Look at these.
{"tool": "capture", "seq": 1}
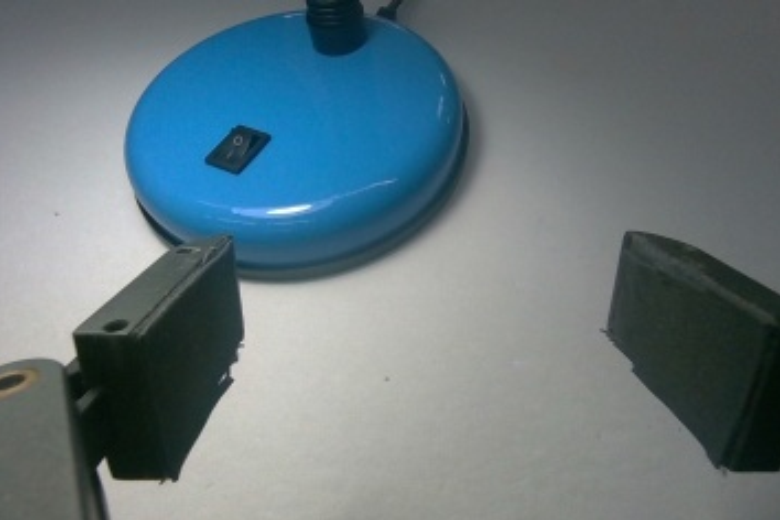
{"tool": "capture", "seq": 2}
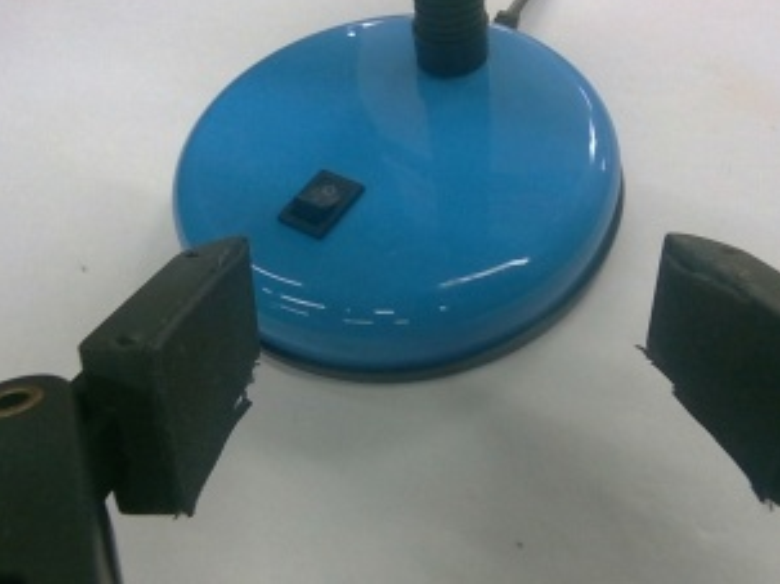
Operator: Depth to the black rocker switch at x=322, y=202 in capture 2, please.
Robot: From where the picture was taken, the black rocker switch at x=322, y=202 in capture 2 is about 15.4 cm away.
